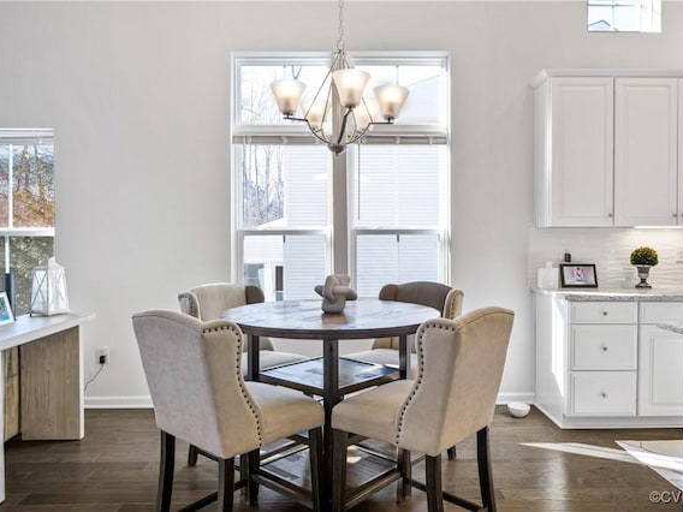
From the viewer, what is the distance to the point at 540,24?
3.53 m

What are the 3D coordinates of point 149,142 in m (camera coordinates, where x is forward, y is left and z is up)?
(3.49, 1.44, 0.86)

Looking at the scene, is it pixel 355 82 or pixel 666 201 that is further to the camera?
pixel 666 201

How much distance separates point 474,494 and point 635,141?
261 centimetres

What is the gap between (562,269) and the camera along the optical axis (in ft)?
11.5

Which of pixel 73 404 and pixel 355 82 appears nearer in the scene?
pixel 355 82

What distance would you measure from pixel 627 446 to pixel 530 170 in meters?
1.97

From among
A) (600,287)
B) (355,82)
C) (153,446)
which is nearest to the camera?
(355,82)

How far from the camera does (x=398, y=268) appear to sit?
3644 millimetres

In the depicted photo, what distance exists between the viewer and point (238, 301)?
9.73ft

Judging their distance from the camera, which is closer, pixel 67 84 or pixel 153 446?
pixel 153 446

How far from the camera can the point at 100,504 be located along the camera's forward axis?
2.21 metres

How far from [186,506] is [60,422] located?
4.73 feet

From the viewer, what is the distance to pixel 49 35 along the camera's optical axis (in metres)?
3.47

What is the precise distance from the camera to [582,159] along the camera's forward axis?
3.26 metres

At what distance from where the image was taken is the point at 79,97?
3.49 metres

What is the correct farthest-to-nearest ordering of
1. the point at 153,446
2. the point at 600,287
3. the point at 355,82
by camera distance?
1. the point at 600,287
2. the point at 153,446
3. the point at 355,82

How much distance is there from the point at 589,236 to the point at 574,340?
962 mm

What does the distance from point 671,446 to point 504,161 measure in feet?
7.04

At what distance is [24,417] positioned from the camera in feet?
9.67

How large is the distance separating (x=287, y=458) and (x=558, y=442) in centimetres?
165

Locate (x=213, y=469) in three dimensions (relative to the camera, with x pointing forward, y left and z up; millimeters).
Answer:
(2539, 701, -1167)

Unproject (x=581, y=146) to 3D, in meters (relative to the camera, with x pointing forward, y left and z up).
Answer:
(3.26, -1.68, 0.77)
